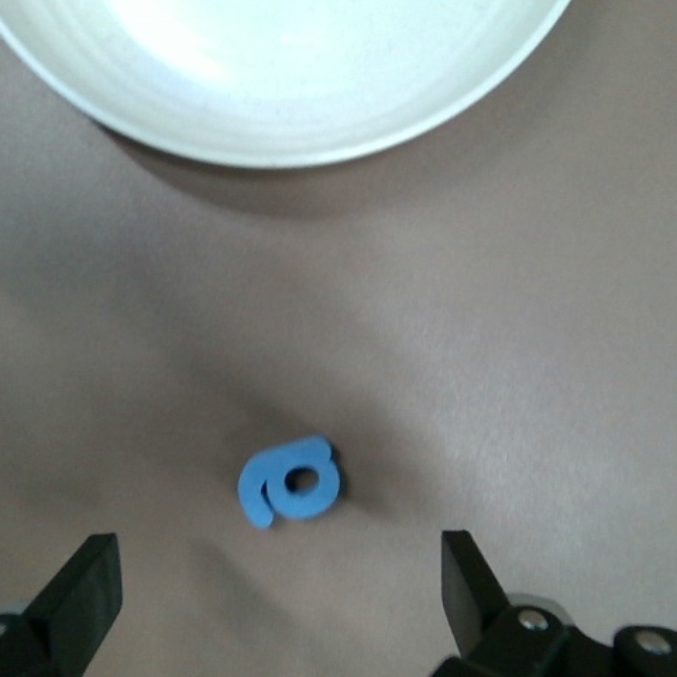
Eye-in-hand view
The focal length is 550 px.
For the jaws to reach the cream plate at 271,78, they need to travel 0.4 cm left, 14.1 cm up and 2.6 cm forward.
